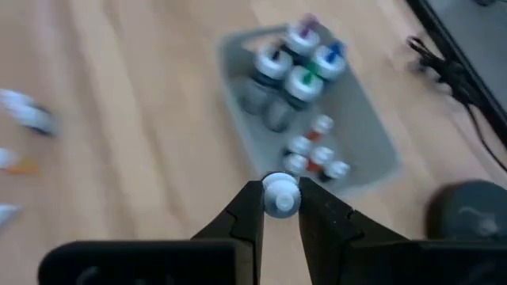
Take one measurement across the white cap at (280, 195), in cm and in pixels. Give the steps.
Real size ≈ 1.7 cm
Endpoints: (279, 173), (283, 218)
Apparent size = sqrt((283 - 279)^2 + (218 - 173)^2) = 45 px
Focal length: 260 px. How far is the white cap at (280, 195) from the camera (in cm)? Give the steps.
Depth = focal length * real size / apparent size = 260 * 1.7 / 45 = 9.8 cm
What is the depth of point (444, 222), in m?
0.315
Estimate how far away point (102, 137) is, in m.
0.281
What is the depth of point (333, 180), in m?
0.316
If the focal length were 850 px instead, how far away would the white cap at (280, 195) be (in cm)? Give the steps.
Depth = focal length * real size / apparent size = 850 * 1.7 / 45 = 32.1 cm
